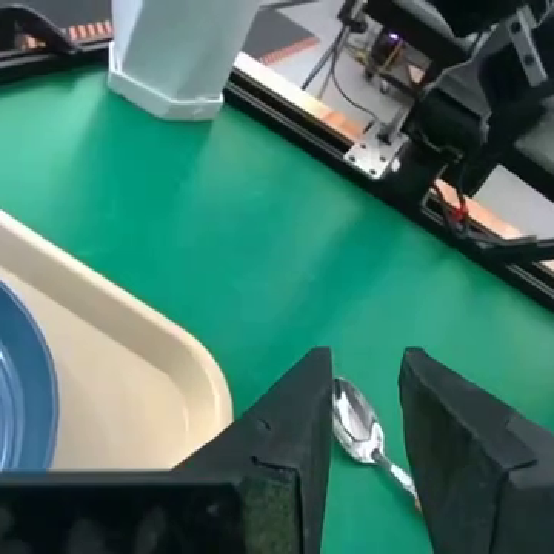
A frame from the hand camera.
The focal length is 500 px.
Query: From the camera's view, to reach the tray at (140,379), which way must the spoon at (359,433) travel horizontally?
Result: left
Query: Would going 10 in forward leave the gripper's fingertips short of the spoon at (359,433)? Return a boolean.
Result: False
